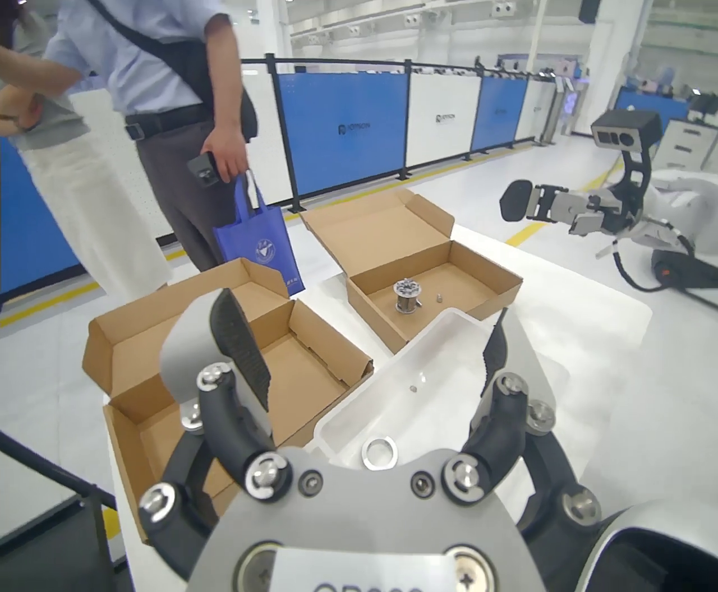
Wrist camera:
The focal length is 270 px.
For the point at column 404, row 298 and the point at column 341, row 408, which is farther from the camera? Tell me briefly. The point at column 404, row 298, it's more distant.
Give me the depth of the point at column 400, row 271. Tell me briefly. Depth: 64.5 centimeters.
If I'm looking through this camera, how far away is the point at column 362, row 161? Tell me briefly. 238.0 centimeters or so.
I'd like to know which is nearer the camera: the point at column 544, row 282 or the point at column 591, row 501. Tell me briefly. The point at column 591, row 501, it seems.
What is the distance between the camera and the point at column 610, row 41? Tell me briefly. It's roughly 292.0 centimeters from the lens.
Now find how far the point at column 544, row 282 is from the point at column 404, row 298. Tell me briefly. Roughly 37.6 centimeters.
